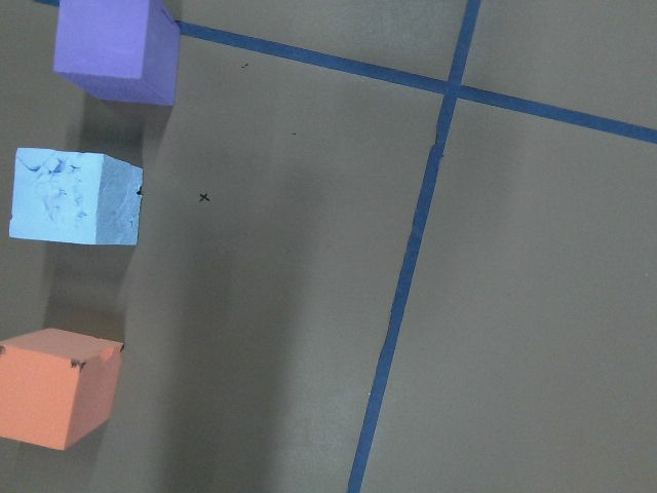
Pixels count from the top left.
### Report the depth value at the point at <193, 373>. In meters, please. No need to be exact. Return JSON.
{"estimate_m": 0.37}

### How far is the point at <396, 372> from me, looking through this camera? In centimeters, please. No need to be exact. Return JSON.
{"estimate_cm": 36}

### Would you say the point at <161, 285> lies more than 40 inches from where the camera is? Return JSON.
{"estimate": false}

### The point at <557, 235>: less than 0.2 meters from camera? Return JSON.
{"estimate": false}

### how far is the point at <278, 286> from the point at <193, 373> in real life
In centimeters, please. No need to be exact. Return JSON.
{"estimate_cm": 9}

